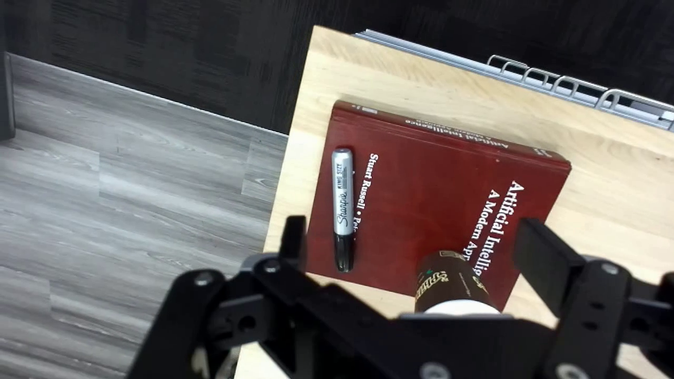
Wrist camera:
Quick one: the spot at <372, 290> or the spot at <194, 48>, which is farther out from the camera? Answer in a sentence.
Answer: Of the spot at <194, 48> and the spot at <372, 290>, the more distant from the viewpoint is the spot at <194, 48>.
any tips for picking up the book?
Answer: Take the items off the top first, then grip it firmly and keep the cover closed.
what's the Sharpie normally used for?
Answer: It's a marker for writing or drawing on all sorts of surfaces.
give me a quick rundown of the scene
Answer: A dark red textbook lies on a light wooden surface with a marker on top of it, and a dark container with a white end is down by the black gripper. A metal rack-like thing runs along the far edge of the wood. The floor beside it is grey wood-look planks.
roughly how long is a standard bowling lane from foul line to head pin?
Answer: About 18 m (60 ft)
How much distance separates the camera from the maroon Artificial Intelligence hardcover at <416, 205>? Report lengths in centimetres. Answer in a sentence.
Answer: The distance from the camera to the maroon Artificial Intelligence hardcover at <416, 205> is 40.9 cm.
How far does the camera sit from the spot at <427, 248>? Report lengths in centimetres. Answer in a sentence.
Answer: The depth at the spot at <427, 248> is 42.9 cm.
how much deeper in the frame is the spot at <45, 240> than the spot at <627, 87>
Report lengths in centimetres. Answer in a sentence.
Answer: How much farther the spot at <45, 240> is than the spot at <627, 87> from the camera: 42.6 cm.
